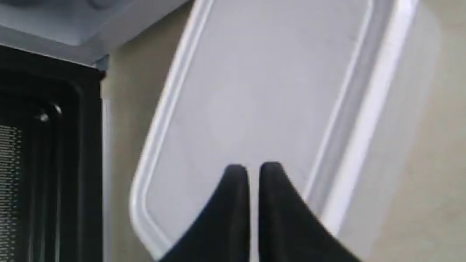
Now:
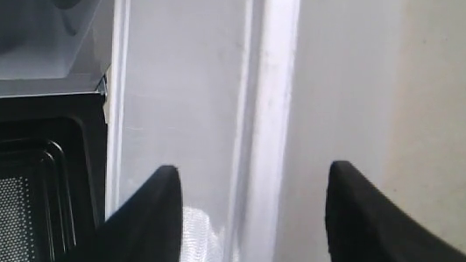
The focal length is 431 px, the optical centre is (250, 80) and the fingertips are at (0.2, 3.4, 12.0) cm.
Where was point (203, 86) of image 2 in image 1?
[304, 63]
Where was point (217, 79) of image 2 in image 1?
[323, 59]
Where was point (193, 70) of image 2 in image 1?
[292, 51]
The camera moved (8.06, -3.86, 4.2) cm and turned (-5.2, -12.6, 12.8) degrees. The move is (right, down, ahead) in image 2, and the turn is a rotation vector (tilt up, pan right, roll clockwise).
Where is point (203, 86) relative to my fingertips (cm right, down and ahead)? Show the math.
Same point in image 1: (304, 63)
Lens distortion: small
Without the rotation = (304, 63) rotated by (5.2, 12.6, -12.8) degrees = (395, -2)
Parallax in x = 395 - 203 = 192 px
Pixels from centre = 395 - 250 = 145 px
Depth = (focal length * move right - pixels from centre * move ahead) / parallax = (431 * 8.06 - 145 * 4.2) / 192 = (3473.86 - 609) / 192 = 2864.86 / 192 = 14.9 cm
Right of the camera = (x - centre x) * depth / focal length = (203 - 250) * 14.9 / 431 = -1.6 cm
Down from the camera = (y - centre y) * depth / focal length = (86 - 80) * 14.9 / 431 = 0.2 cm
From the fingertips = (right, down, depth) - fingertips = (-1.6, 0.2, 14.9) - (0.2, 3.4, 12.0) = (-1.8, -3.2, 2.9) cm
If I closed now, would that point be between the fingertips? no
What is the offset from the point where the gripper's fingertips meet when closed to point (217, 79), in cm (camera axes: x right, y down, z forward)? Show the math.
Same point in image 1: (323, 59)
Lens distortion: small
Without the rotation = (323, 59) rotated by (5.2, 12.6, -12.8) degrees = (415, -11)
Parallax in x = 415 - 217 = 198 px
Pixels from centre = 415 - 250 = 165 px
Depth = (focal length * move right - pixels from centre * move ahead) / parallax = (431 * 8.06 - 165 * 4.2) / 198 = (3473.86 - 693) / 198 = 2780.86 / 198 = 14.0 cm
Right of the camera = (x - centre x) * depth / focal length = (217 - 250) * 14.0 / 431 = -1.1 cm
Down from the camera = (y - centre y) * depth / focal length = (79 - 80) * 14.0 / 431 = 0.0 cm
From the fingertips = (right, down, depth) - fingertips = (-1.1, 0.0, 14.0) - (0.2, 3.4, 12.0) = (-1.3, -3.4, 2.0) cm
If I closed now, would that point be between the fingertips? no
